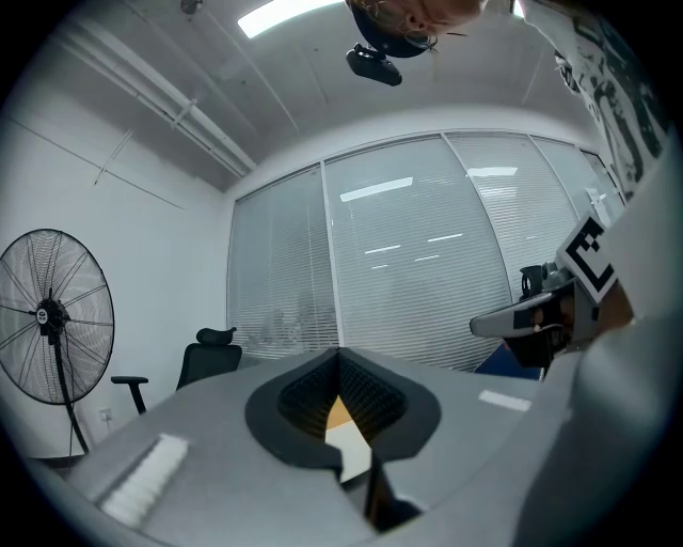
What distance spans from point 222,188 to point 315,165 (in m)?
1.29

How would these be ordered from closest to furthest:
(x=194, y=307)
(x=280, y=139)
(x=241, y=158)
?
(x=194, y=307) < (x=241, y=158) < (x=280, y=139)

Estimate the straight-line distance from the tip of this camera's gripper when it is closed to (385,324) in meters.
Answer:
0.90

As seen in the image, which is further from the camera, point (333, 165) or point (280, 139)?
point (280, 139)

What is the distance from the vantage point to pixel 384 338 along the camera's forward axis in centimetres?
91.2

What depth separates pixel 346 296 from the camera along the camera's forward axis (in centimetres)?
103.1

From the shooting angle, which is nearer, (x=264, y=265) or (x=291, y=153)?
(x=264, y=265)

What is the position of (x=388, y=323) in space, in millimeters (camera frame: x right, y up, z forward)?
(294, -305, 924)

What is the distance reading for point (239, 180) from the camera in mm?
1678

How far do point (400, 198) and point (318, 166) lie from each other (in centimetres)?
83.8

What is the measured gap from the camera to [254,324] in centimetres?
119.9

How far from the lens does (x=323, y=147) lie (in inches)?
54.00

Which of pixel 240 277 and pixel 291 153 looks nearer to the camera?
pixel 240 277

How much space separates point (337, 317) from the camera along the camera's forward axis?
0.98m

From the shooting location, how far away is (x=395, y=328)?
0.91 meters

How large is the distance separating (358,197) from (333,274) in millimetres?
619

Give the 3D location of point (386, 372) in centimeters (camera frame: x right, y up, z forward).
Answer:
(2.3, -5.0, 7.1)

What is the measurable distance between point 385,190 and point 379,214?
211 millimetres

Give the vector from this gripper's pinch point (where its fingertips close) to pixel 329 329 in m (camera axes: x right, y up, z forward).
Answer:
(-0.080, -0.320, 0.909)

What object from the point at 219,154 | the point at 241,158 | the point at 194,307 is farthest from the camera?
the point at 241,158

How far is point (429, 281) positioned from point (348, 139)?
1.49m

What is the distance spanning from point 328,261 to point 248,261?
0.79 meters

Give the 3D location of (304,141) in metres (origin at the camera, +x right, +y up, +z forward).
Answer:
(-0.395, 1.462, 1.484)

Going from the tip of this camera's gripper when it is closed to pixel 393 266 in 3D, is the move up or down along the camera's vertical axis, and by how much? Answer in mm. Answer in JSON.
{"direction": "up", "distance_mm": 92}

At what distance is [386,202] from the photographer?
1.08 metres

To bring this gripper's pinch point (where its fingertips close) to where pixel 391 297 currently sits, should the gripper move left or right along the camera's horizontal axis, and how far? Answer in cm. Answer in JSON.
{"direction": "right", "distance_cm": 30.3}

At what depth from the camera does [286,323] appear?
1119mm
